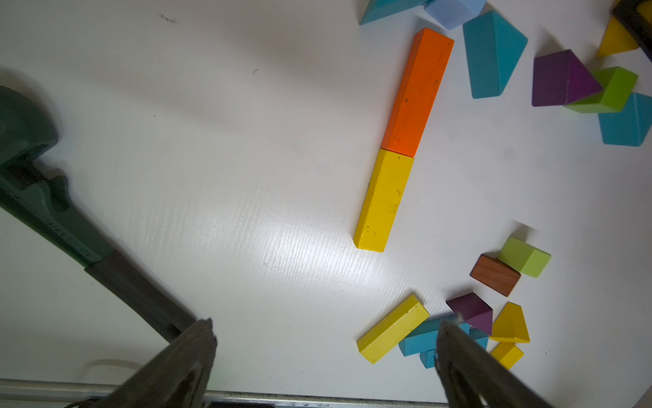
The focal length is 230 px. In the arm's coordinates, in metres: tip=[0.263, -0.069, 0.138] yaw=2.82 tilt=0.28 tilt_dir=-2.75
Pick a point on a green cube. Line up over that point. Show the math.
Green cube: at (524, 258)
Where the gripper would land: (296, 221)
Gap right in the image ≈ 0.246 m
Gap up in the image ≈ -0.051 m
Image right, in the arm's axes = (cos(yaw), sin(yaw)) = (cos(2.82), sin(2.82)) = (-0.949, 0.316)
Image up, in the arm's axes = (-sin(yaw), cos(yaw)) = (-0.316, -0.949)
Move = gap right × image right + gap up × image up = 0.246 × (-0.949, 0.316) + (-0.051) × (-0.316, -0.949) = (-0.217, 0.126) m
Target = tip + move = (0.263, -0.069) + (-0.217, 0.126) = (0.046, 0.057) m
Distance to move = √((-0.217)² + 0.126²) = 0.251 m
Already lined up (within 0.02 m)? 0.251 ≥ 0.02, so no
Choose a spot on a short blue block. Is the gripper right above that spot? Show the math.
Short blue block: at (453, 16)
Where the gripper would land: (296, 221)
Gap right in the image ≈ 0.124 m
Gap up in the image ≈ 0.154 m
Image right, in the arm's axes = (cos(yaw), sin(yaw)) = (cos(2.82), sin(2.82)) = (-0.949, 0.316)
Image up, in the arm's axes = (-sin(yaw), cos(yaw)) = (-0.316, -0.949)
Move = gap right × image right + gap up × image up = 0.124 × (-0.949, 0.316) + 0.154 × (-0.316, -0.949) = (-0.166, -0.107) m
Target = tip + move = (0.263, -0.069) + (-0.166, -0.107) = (0.097, -0.176) m
Distance to move = √((-0.166)² + (-0.107)²) = 0.197 m
Lined up (within 0.02 m)? 0.197 ≥ 0.02, so no
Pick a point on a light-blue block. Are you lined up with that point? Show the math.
Light-blue block: at (494, 43)
Where the gripper would land: (296, 221)
Gap right in the image ≈ 0.153 m
Gap up in the image ≈ 0.135 m
Image right, in the arm's axes = (cos(yaw), sin(yaw)) = (cos(2.82), sin(2.82)) = (-0.949, 0.316)
Image up, in the arm's axes = (-sin(yaw), cos(yaw)) = (-0.316, -0.949)
Move = gap right × image right + gap up × image up = 0.153 × (-0.949, 0.316) + 0.135 × (-0.316, -0.949) = (-0.188, -0.080) m
Target = tip + move = (0.263, -0.069) + (-0.188, -0.080) = (0.075, -0.149) m
Distance to move = √((-0.188)² + (-0.080)²) = 0.204 m
Lined up (within 0.02 m)? 0.204 ≥ 0.02, so no
